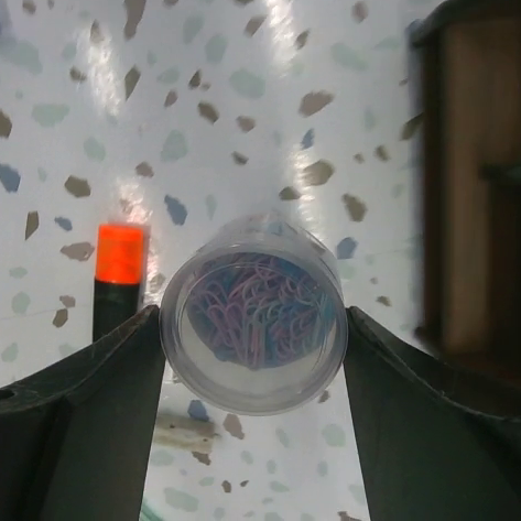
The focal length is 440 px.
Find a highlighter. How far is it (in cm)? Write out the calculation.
Location: (120, 242)
Opposite edges: (95, 281), (141, 285)
Size in pixels = sqrt((141 - 95)**2 + (285 - 281)**2) = 46 px
True size ~ 2.7 cm
Depth = focal length * true size / size in pixels = 440 * 2.7 / 46 = 25.8 cm
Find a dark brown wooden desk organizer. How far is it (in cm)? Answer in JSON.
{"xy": [511, 61], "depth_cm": 20.6}
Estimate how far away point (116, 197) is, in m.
0.263
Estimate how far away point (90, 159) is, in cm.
25.8
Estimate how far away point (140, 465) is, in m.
0.114
